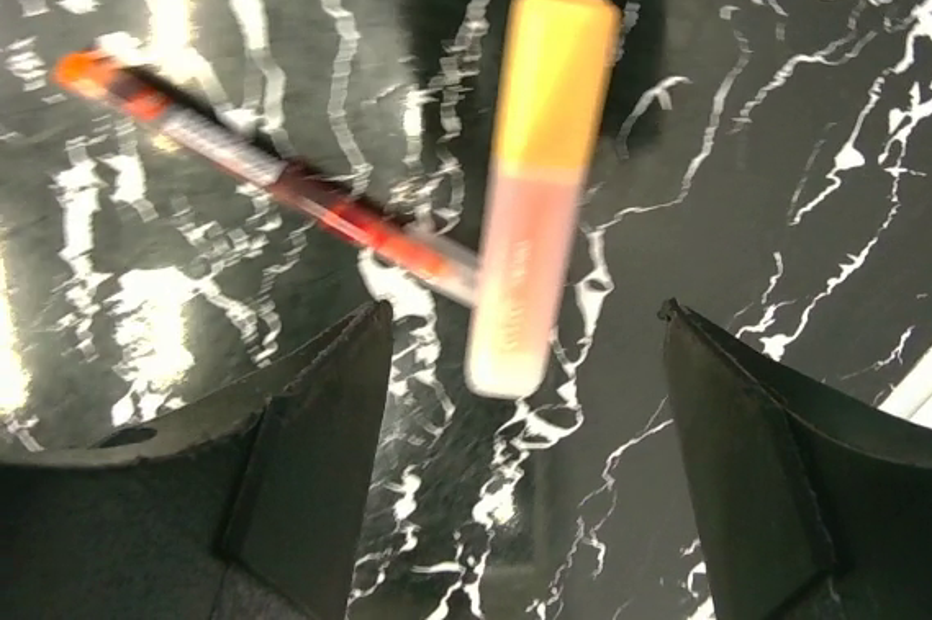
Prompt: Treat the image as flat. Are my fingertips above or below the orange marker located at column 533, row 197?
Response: below

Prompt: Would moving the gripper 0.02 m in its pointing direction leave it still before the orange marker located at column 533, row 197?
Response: yes

